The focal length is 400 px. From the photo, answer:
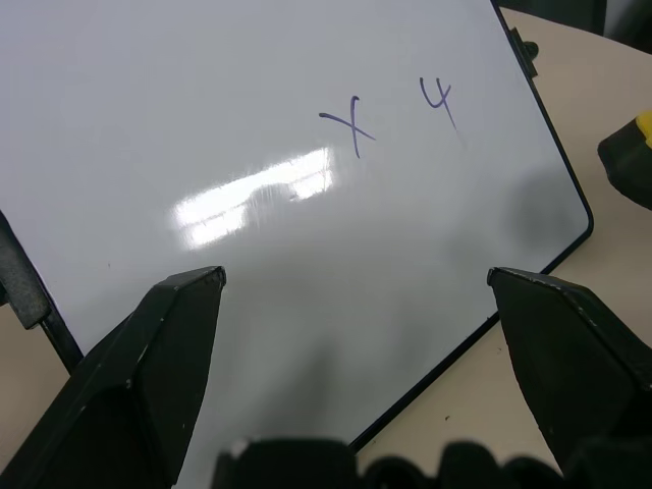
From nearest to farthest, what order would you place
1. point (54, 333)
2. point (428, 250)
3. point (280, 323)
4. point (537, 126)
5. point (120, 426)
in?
point (120, 426)
point (54, 333)
point (280, 323)
point (428, 250)
point (537, 126)

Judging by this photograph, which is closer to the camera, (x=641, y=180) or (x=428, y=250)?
(x=641, y=180)

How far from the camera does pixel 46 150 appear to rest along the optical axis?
0.425 feet

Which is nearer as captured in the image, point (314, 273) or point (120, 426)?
point (120, 426)

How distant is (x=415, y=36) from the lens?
21.3 cm

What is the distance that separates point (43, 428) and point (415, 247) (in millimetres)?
160

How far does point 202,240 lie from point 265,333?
0.137 feet

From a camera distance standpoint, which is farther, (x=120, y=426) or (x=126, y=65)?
(x=126, y=65)

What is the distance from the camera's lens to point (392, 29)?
0.678 ft

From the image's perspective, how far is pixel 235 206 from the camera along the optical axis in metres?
0.155

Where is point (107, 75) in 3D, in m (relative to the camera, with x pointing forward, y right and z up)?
(0.141, -0.077, 0.061)

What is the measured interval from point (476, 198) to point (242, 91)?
0.130 metres

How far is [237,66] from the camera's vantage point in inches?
6.47

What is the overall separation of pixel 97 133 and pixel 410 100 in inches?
5.62

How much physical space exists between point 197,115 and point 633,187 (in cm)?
16.0

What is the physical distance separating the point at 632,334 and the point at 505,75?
0.720 feet

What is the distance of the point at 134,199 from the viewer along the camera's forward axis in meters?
0.139

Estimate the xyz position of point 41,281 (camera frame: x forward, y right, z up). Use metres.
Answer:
(0.125, -0.089, -0.011)

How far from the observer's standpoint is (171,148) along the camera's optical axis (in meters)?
0.147

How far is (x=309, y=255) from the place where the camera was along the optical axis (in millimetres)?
165

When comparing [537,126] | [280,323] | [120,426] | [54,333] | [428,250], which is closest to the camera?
[120,426]

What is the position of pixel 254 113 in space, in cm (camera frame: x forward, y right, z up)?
(16.4, -2.9, 5.4)

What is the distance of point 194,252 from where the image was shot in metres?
0.145
